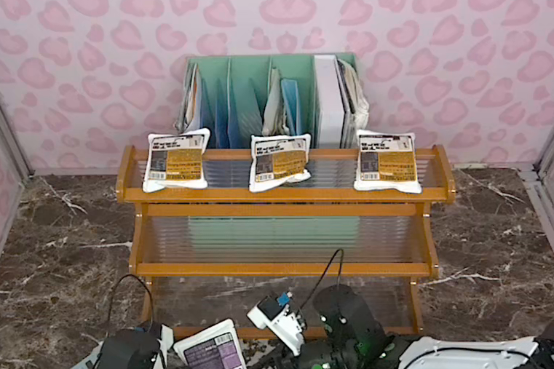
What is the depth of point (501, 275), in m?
1.05
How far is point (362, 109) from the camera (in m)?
0.97
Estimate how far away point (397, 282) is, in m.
1.05
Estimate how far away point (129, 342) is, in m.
0.64
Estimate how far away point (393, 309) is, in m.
1.02
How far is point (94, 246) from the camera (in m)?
1.11
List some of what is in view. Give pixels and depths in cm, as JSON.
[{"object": "green file organizer", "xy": [323, 97], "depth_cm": 97.6}]
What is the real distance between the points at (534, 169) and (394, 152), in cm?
62.3
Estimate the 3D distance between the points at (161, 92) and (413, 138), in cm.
53.6
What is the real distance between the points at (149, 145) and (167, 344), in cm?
29.9
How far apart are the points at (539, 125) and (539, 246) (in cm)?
28.1
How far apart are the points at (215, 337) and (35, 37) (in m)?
0.66
